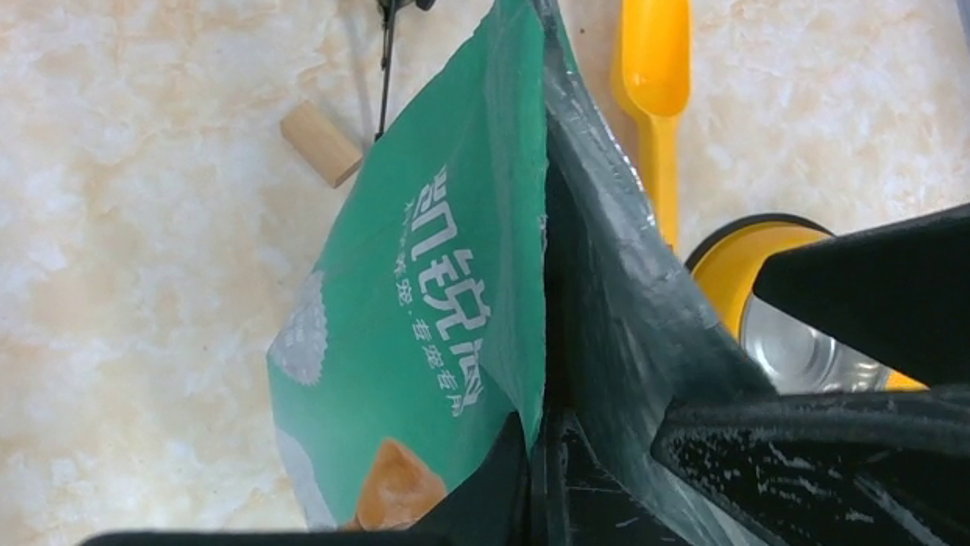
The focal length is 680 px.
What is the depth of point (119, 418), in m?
0.417
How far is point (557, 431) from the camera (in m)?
0.130
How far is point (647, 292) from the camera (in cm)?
12.9
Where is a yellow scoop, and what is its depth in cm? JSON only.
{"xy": [654, 80], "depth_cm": 49.0}
